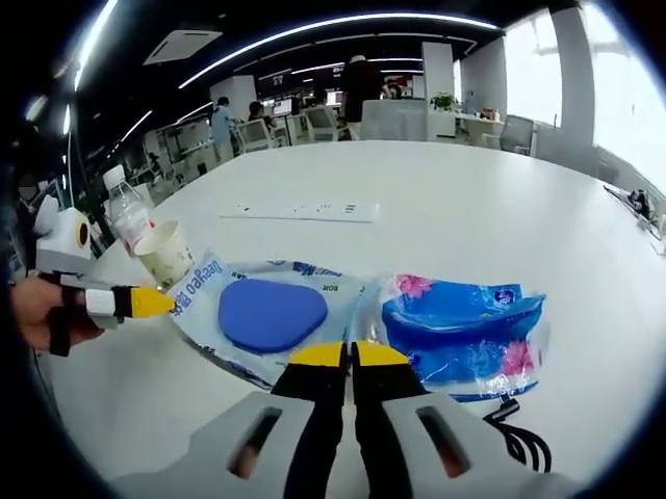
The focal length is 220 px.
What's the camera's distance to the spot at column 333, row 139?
About 99.8 inches from the camera.
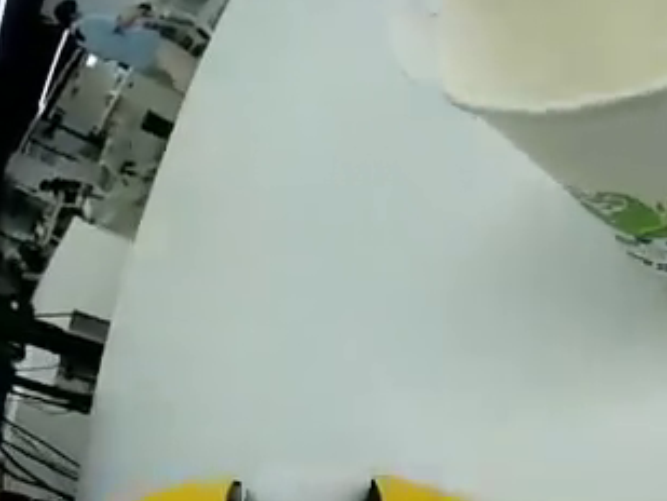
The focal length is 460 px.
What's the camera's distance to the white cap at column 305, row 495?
About 4.0 inches from the camera.
